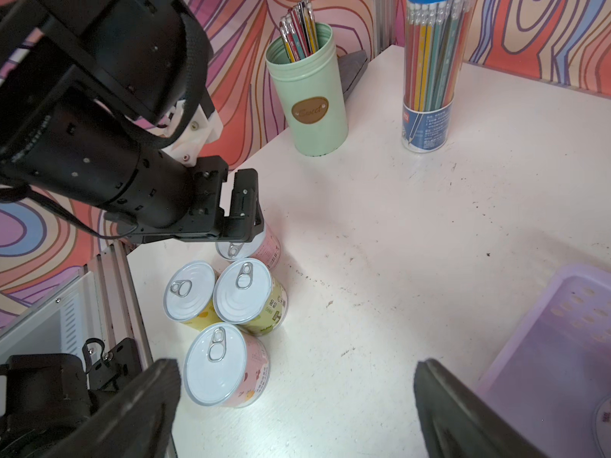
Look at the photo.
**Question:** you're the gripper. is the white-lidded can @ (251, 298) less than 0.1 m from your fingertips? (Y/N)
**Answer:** N

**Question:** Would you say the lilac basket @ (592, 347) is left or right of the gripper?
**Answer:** right

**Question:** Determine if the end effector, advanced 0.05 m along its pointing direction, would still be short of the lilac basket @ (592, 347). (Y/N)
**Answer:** Y

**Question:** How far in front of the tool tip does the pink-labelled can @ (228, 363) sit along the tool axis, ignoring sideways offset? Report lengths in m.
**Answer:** 0.115

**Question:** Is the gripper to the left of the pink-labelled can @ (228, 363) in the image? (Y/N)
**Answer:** N

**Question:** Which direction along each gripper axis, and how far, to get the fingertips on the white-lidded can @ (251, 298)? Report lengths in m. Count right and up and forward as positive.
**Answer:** [-0.059, -0.111, 0.168]

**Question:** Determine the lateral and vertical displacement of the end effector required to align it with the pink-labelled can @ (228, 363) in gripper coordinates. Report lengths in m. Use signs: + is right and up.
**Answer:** [-0.076, -0.145]

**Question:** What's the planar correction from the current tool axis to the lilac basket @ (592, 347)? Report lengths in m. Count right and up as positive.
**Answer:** [0.265, -0.107]

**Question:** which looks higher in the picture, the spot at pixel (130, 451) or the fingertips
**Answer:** the fingertips

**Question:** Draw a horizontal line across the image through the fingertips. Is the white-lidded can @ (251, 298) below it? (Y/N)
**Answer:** N

